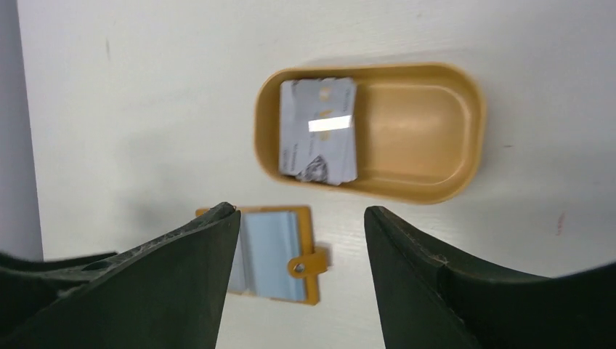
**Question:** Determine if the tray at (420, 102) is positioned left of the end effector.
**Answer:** no

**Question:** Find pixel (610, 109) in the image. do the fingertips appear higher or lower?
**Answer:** lower

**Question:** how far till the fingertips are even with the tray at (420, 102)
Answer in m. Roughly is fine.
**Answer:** 0.13 m

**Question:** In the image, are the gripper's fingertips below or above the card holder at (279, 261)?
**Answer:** above

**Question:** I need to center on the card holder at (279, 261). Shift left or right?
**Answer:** left

